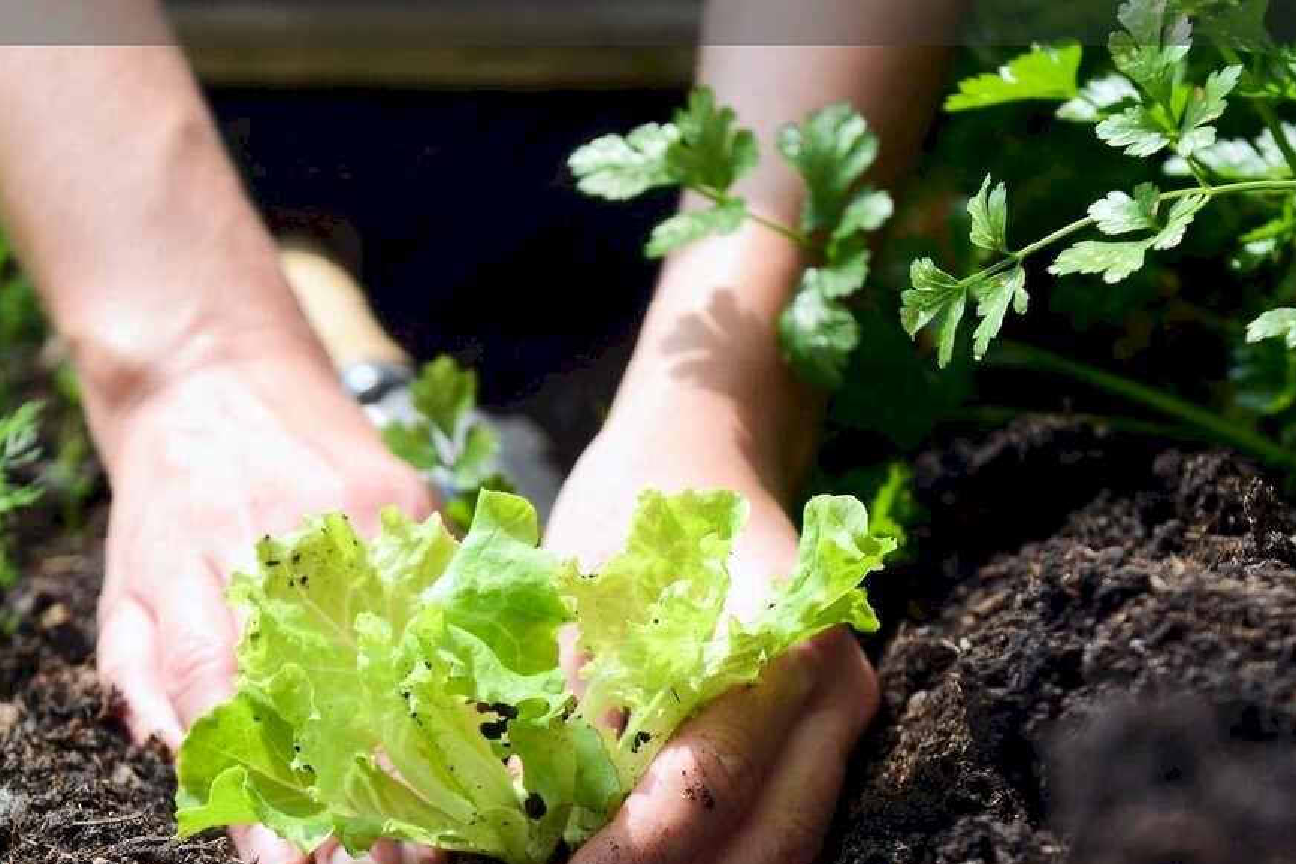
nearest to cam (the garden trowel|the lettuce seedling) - The lettuce seedling
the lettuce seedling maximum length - 0.185 m
